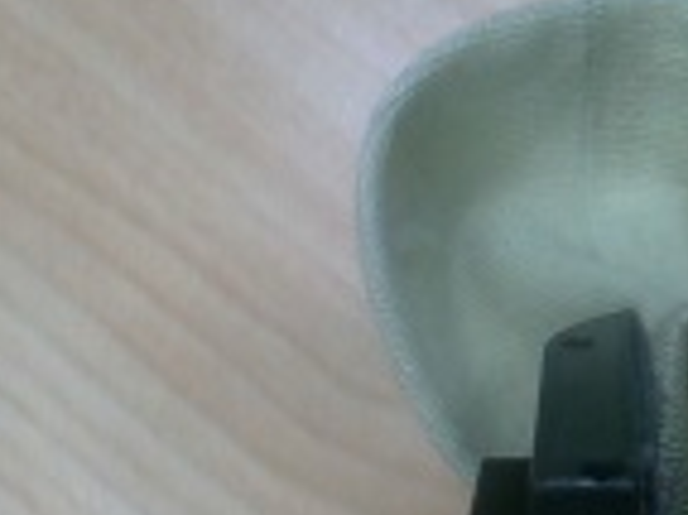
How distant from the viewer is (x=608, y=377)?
0.089 m

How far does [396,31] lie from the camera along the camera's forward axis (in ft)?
0.712

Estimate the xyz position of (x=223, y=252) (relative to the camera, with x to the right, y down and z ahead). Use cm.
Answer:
(-2.1, -0.1, 20.3)

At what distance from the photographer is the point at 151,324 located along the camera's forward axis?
200mm

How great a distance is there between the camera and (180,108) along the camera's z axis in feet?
0.714

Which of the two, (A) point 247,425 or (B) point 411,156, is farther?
(A) point 247,425

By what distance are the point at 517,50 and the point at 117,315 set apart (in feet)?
0.371

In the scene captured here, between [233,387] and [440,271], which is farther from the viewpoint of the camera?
[233,387]

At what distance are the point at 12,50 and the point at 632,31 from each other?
0.508 ft

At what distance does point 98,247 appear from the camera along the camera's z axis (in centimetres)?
20.8

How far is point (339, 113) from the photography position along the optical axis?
8.32 inches

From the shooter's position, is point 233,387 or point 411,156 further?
point 233,387

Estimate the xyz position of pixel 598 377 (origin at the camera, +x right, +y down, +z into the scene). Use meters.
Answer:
(0.022, 0.010, 0.090)

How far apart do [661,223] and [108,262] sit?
0.126 metres

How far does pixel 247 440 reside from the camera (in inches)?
7.38

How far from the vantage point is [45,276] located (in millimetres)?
208

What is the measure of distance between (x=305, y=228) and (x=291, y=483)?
0.048m

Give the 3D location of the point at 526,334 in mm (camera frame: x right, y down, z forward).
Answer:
(19, 8, 108)

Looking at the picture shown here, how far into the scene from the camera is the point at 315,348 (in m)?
0.192

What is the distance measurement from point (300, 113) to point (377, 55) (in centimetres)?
1.9
